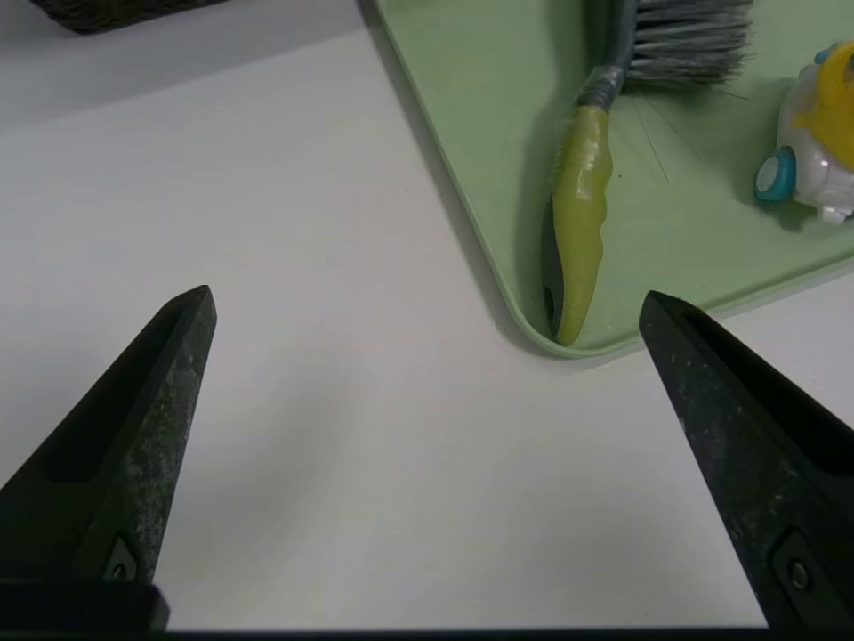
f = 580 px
Q1. To blur out the green handle for privacy, which half of the image can stay sharp, right or left?
A1. left

Q2. Swinging the camera to the right, is the green handle lost from view later or earlier than the middle of the current shot?
A2. later

